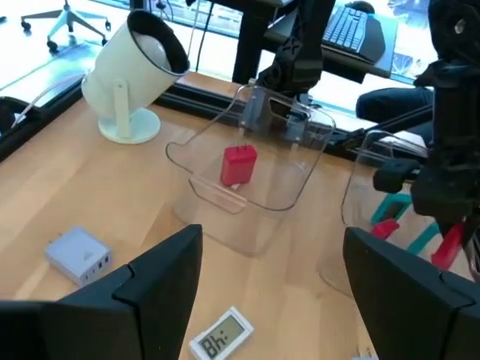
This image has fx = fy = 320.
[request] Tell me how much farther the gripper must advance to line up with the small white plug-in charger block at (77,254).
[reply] 20.9 centimeters
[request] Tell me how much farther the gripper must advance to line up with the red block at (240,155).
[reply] 37.0 centimeters
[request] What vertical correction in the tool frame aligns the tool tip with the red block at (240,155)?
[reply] down by 7.0 centimeters
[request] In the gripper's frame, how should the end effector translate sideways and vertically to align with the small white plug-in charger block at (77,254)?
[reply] left by 19.2 centimeters / down by 13.9 centimeters
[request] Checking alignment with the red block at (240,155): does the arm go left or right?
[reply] left
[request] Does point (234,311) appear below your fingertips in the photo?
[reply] yes
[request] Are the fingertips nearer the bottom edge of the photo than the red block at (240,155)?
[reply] yes
